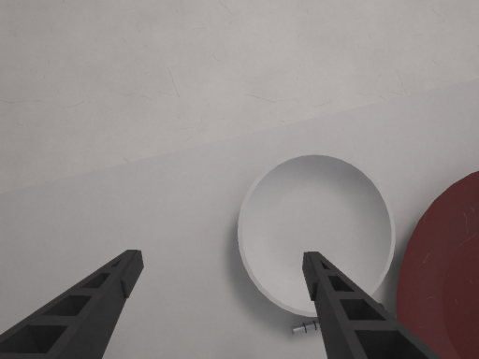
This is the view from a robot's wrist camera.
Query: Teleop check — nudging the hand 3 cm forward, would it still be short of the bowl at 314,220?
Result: yes
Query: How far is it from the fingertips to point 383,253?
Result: approx. 12.9 cm
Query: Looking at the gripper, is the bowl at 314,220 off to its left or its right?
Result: right
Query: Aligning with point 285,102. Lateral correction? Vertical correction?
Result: right by 4.2 cm / up by 5.6 cm
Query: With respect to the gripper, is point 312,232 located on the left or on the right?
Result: right
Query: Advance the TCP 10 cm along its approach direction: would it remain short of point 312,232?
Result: no
